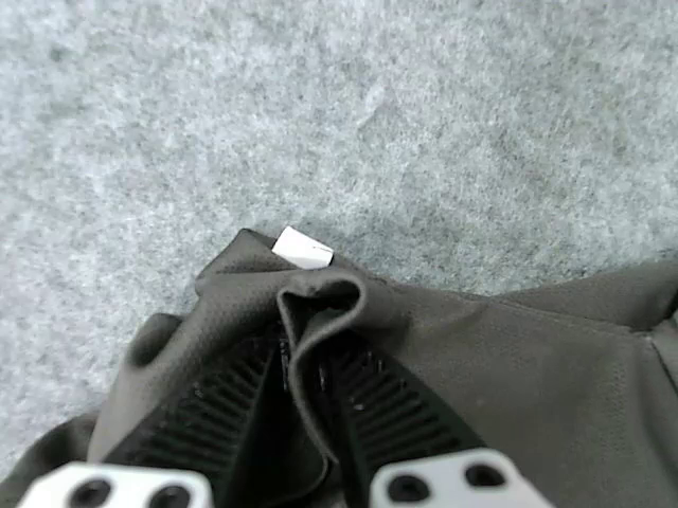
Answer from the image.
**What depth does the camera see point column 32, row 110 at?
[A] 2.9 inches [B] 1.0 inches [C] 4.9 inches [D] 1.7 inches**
C

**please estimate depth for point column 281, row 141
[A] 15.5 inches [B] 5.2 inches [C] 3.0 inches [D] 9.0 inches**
B

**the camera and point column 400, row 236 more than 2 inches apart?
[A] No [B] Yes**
B

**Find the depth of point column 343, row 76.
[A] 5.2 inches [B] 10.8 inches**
A

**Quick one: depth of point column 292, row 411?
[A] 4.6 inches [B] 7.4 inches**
A

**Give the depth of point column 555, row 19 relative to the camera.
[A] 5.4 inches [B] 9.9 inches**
A

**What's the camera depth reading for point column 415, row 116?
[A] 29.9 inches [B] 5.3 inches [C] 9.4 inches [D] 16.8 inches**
B

